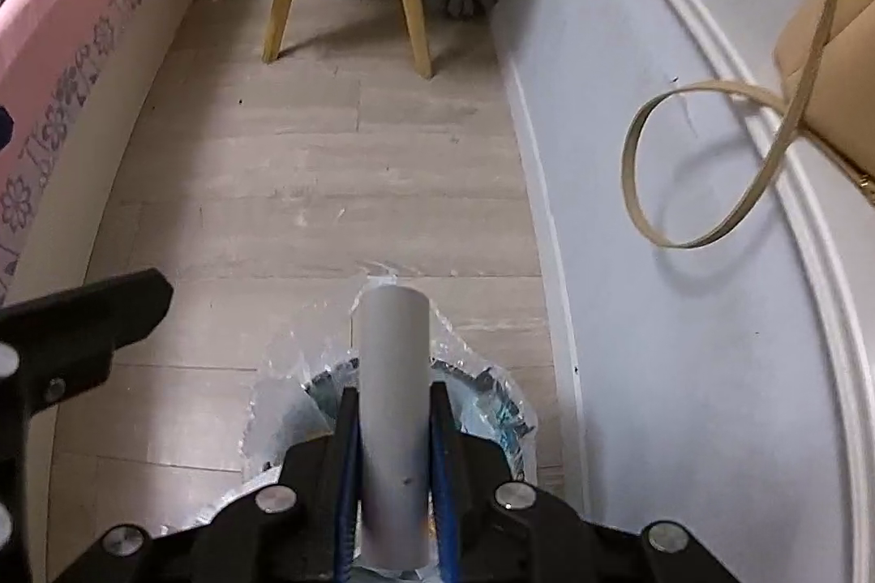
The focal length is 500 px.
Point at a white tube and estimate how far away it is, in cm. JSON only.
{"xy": [394, 313], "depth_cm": 10.3}
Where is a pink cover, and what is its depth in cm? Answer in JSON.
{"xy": [33, 35], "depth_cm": 54.2}
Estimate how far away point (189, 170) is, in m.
0.943
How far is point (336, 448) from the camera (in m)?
0.090
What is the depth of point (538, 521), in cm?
6.7
